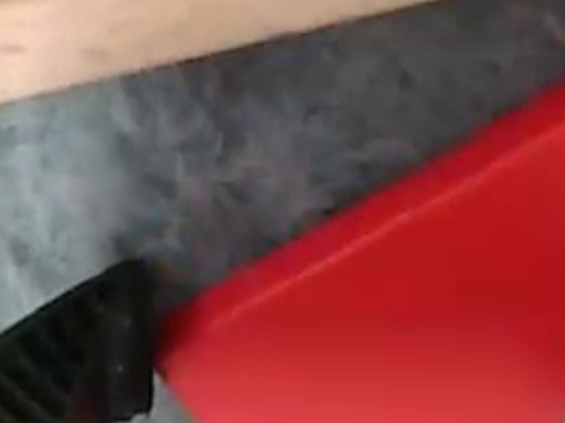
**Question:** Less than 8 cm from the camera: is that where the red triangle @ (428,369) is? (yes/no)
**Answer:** No.

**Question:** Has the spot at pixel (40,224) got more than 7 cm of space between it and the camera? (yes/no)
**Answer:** Yes.

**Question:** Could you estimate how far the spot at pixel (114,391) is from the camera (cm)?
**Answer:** 11.1 cm, roughly.

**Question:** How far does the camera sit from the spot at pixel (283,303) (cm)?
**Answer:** I'd say 11.0 cm.

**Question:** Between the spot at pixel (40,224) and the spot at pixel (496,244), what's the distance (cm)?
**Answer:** I get 5.2 cm.

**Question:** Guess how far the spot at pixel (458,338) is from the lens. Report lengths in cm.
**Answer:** Its depth is about 11.3 cm.

